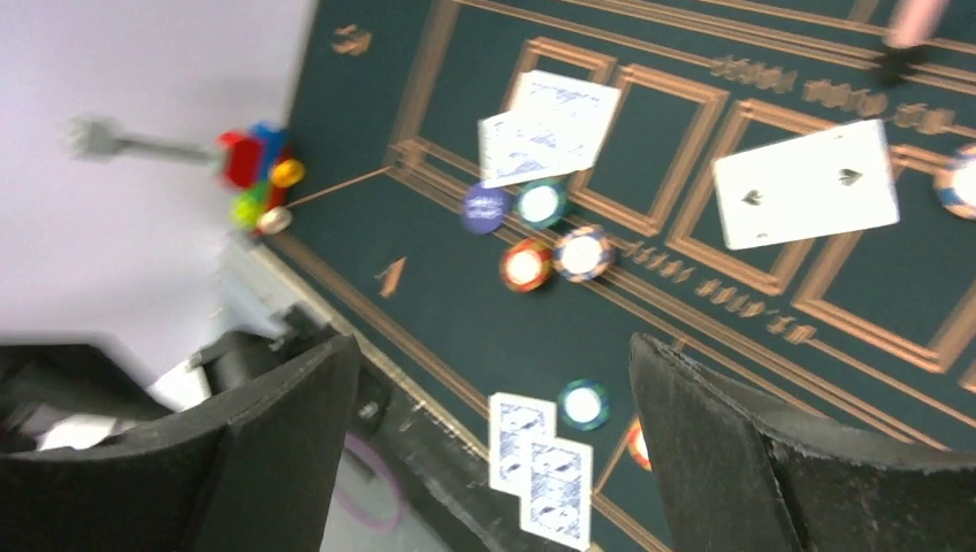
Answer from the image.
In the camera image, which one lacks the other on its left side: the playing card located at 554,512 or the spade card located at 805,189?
the playing card

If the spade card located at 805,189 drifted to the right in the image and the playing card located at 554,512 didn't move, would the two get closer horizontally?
no

